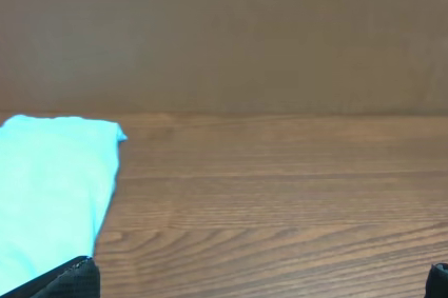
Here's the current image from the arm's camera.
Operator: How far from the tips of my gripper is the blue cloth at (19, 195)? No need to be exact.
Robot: approx. 38 cm
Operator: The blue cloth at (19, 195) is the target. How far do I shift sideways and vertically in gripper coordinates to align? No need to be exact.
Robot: left: 27 cm and down: 13 cm
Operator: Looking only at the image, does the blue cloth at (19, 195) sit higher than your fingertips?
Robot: yes
